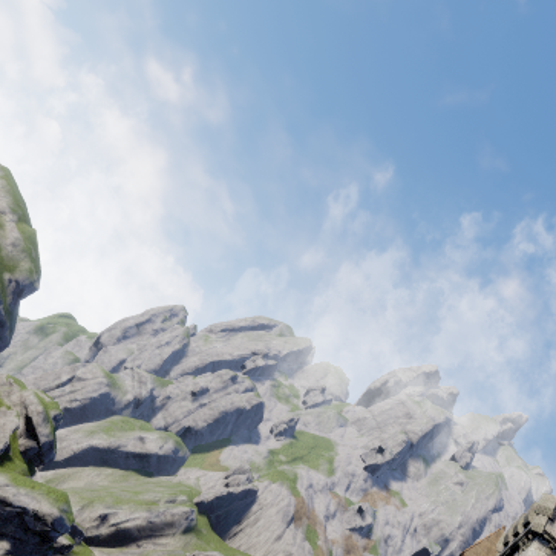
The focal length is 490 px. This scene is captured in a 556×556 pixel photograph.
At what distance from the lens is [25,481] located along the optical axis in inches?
2137

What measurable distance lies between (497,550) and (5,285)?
69.5 m

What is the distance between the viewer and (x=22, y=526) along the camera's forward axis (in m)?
52.7

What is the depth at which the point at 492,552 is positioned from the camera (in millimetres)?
48686

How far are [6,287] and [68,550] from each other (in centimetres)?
3556

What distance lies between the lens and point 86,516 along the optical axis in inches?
2764

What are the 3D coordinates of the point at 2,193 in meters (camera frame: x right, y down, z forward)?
(-43.10, -14.12, 82.72)

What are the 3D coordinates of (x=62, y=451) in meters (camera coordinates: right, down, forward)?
(-33.74, 26.93, 86.85)

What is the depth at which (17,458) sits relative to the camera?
59555mm

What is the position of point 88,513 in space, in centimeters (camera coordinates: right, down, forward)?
(-2382, 2986, 7054)

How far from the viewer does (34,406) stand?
2454 inches

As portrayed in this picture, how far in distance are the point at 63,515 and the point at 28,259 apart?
40123 mm

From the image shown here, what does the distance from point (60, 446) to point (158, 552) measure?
28151 millimetres

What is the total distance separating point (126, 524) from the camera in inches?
2842

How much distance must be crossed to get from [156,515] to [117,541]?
18.2 feet

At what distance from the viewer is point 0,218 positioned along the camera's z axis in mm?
79832

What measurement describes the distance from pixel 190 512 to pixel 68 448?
932 inches

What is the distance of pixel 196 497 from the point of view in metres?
85.8
